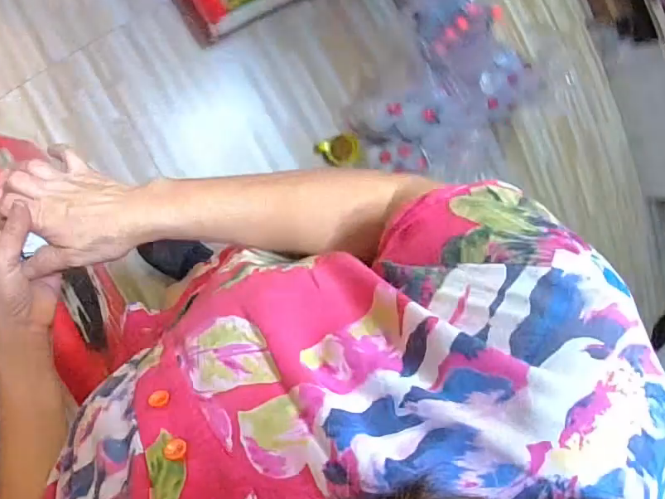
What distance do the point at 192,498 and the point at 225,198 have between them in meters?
0.219

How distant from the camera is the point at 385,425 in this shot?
19.6 centimetres

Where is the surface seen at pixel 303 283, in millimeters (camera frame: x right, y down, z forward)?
(-17, 20, 301)

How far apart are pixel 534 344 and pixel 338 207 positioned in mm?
202

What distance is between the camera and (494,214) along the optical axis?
24.6 centimetres

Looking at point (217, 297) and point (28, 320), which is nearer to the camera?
point (217, 297)

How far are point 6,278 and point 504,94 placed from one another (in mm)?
1275

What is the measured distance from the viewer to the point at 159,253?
109.7 cm

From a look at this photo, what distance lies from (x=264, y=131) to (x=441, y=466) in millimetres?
1164

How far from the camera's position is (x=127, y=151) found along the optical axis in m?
1.178

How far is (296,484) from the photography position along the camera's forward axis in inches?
7.59

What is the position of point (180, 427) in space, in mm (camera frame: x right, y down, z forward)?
(-76, 95, 248)

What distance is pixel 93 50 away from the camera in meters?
1.089

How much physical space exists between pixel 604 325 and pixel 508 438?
0.186ft

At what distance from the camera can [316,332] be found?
258 mm

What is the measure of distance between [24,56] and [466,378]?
4.185ft

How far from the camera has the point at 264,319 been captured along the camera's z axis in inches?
10.76

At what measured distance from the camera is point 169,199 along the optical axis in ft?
1.209

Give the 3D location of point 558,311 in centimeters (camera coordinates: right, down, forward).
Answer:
(9.2, 2.4, 18.8)
